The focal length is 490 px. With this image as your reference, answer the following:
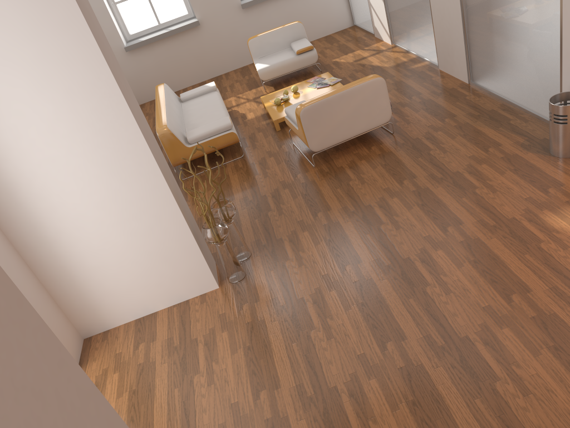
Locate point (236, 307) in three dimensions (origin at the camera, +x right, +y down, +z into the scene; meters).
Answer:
(-0.35, 0.68, 3.61)

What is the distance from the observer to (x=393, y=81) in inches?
246

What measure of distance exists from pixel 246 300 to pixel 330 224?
0.98 meters

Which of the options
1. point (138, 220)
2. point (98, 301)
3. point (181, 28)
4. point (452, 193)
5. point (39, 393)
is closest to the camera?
point (39, 393)

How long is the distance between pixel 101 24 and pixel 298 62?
3.49m

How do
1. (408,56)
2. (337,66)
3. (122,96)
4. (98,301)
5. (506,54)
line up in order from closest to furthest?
(122,96) < (98,301) < (506,54) < (408,56) < (337,66)

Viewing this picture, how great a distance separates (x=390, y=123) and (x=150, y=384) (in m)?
3.30

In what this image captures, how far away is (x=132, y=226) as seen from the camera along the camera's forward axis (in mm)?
3447

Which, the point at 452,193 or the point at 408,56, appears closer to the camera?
the point at 452,193

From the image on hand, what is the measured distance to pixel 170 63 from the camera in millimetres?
8657

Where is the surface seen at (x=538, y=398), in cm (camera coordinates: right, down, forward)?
(123, 90, 240)

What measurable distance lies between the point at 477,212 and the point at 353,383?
1686mm

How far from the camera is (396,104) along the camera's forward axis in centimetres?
565

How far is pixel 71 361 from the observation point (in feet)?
4.09

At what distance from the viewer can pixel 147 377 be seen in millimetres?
3298

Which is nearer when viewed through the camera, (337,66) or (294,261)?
(294,261)

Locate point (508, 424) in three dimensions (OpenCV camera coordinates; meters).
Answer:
(1.06, 1.00, 2.34)

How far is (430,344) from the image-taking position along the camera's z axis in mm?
2839

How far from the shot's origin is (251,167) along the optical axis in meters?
5.43

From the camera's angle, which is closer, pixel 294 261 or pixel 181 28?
pixel 294 261

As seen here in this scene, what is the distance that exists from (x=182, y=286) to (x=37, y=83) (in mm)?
1722

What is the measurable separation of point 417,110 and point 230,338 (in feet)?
11.0

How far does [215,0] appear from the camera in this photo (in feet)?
27.3
